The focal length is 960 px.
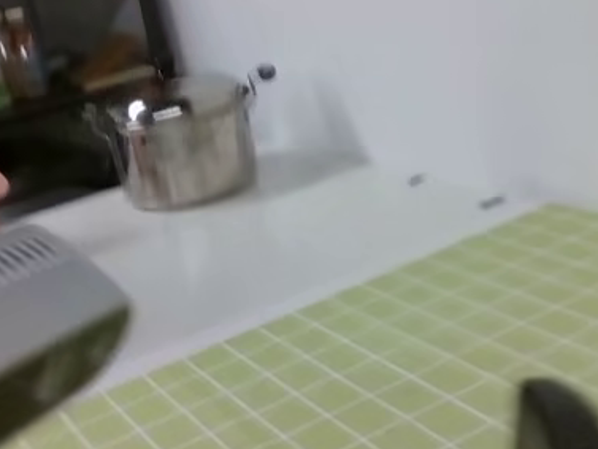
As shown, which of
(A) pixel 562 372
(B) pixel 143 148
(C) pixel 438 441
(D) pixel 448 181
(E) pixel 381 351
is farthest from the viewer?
(B) pixel 143 148

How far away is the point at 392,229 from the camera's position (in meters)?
1.143

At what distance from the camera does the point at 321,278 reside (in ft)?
3.369

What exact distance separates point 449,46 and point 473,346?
506 mm

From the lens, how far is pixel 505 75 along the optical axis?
111.8cm

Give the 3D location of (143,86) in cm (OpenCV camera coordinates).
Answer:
(-23.8, -21.2, 147.8)

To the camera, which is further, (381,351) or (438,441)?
(381,351)

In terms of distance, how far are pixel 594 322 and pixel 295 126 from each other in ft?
2.822

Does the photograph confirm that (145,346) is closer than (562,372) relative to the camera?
No

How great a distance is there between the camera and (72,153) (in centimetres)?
198.3

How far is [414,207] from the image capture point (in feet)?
3.955

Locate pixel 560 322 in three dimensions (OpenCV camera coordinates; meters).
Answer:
(0.218, 0.082, 0.811)

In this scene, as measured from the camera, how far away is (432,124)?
1.266 m

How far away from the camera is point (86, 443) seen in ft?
2.412

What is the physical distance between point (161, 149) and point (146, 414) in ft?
2.156

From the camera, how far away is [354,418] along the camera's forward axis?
717mm

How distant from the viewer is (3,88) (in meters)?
1.826

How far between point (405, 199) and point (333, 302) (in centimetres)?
34.7

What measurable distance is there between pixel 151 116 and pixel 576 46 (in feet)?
1.986

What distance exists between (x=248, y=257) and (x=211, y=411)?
388 millimetres

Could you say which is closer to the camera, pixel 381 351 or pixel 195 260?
pixel 381 351

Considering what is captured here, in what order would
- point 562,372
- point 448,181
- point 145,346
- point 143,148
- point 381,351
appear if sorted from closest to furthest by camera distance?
point 562,372 → point 381,351 → point 145,346 → point 448,181 → point 143,148

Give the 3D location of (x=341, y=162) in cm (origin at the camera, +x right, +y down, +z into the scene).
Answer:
(6.4, -9.3, 144.8)
